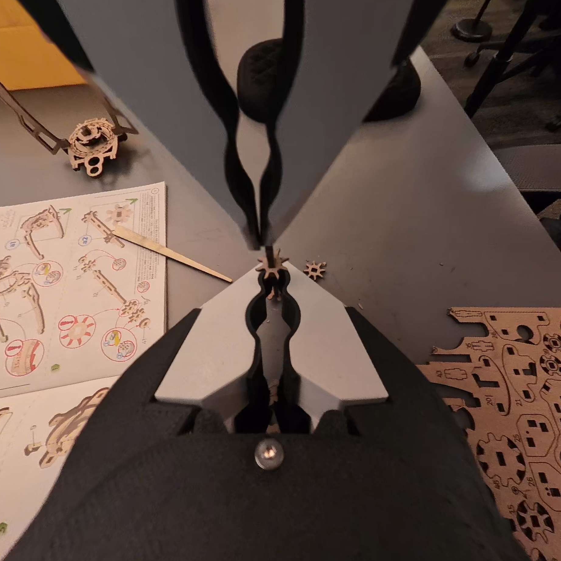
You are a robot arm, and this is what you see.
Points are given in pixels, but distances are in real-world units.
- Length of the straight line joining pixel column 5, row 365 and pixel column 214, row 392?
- 17.4 cm
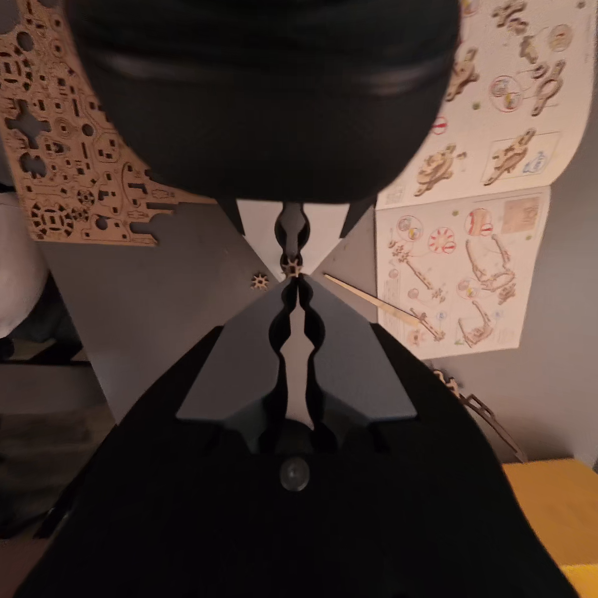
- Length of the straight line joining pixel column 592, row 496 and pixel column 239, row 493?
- 43.3 cm
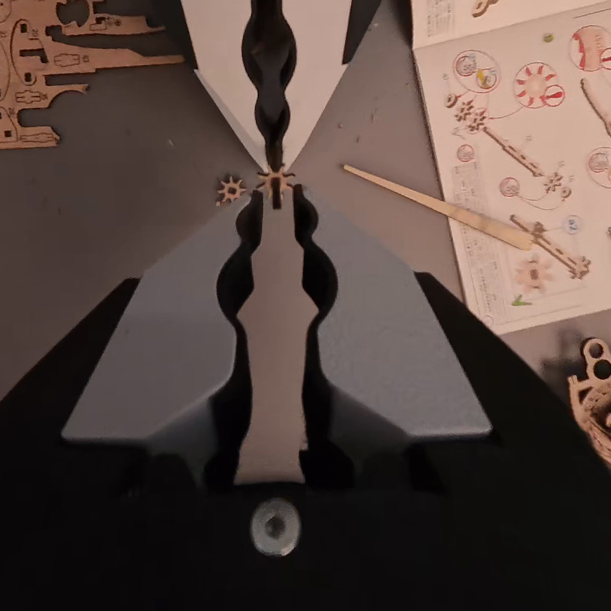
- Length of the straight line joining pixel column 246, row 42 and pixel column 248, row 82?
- 1.6 cm
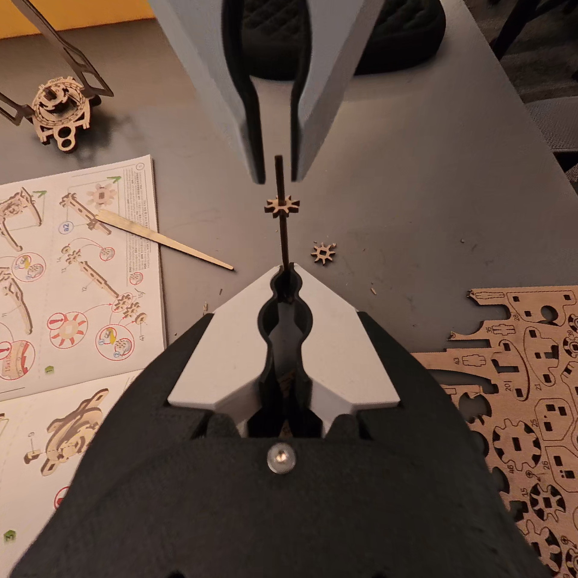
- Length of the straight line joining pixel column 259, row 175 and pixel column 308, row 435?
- 12.8 cm
